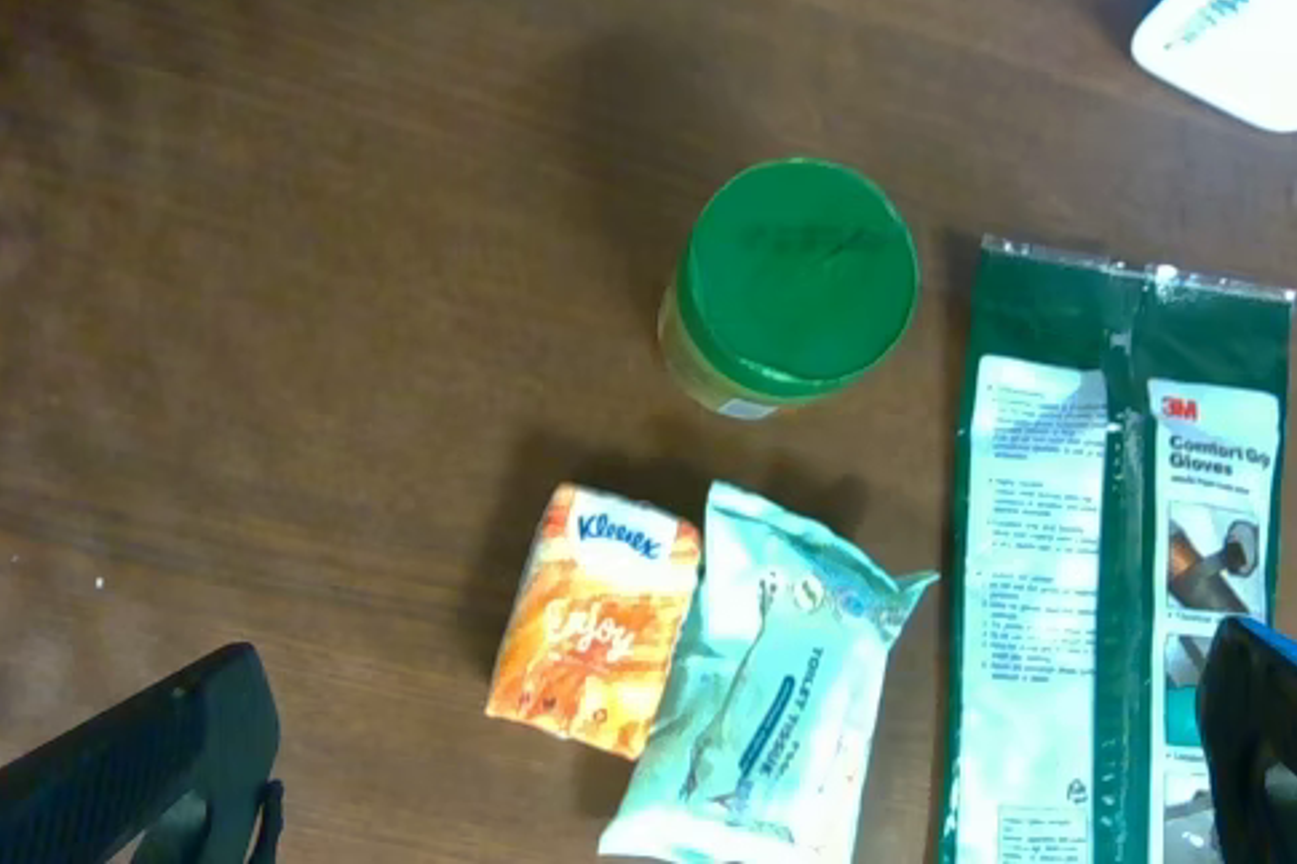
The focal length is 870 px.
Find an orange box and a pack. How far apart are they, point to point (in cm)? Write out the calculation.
Orange box: at (611, 573), depth ≈ 27.6 cm
Pack: at (1121, 418), depth ≈ 33.4 cm
Gap across the image ≈ 19.6 cm
Depth gap = 33.4 − 27.6 = 5.8 cm
Distance = √(gap across the image² + depth gap²) = √(19.6² + 5.8²) = 20.4 cm
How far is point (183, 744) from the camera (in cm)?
7.6
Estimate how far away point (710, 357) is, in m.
0.250
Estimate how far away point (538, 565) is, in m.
0.275
